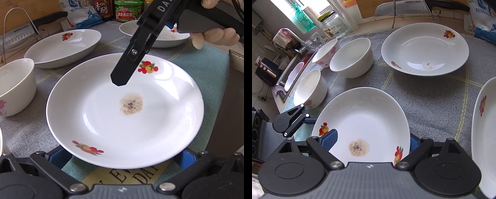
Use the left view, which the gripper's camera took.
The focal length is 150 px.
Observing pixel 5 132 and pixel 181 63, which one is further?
pixel 181 63

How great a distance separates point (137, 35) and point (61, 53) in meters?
0.277

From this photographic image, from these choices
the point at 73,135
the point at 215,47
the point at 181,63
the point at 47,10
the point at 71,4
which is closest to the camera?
the point at 73,135

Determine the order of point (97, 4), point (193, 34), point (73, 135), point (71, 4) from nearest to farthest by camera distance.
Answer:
point (73, 135) → point (193, 34) → point (71, 4) → point (97, 4)

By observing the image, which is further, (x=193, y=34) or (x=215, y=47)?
(x=215, y=47)

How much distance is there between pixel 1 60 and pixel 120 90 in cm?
43.5

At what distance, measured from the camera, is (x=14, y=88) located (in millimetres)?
160

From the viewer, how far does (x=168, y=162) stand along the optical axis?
140 millimetres

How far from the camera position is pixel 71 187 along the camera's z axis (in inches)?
2.33

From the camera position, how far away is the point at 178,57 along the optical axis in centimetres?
29.9

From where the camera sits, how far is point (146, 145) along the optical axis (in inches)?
5.78

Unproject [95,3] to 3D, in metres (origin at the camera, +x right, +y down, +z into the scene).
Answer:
(-0.100, -0.361, 0.491)

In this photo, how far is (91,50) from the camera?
29.5 centimetres

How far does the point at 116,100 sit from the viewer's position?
194 millimetres

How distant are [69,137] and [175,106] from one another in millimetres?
124

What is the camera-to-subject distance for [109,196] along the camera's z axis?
0.054m

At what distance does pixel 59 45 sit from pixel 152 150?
1.149ft

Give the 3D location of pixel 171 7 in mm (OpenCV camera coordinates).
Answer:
(41, -77, 106)

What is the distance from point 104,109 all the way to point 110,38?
0.268 metres

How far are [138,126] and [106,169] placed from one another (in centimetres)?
5.8

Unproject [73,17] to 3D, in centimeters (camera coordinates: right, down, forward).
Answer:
(-16.4, -27.6, 44.6)

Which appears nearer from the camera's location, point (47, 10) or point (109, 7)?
point (47, 10)

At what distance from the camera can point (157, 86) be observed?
0.206m
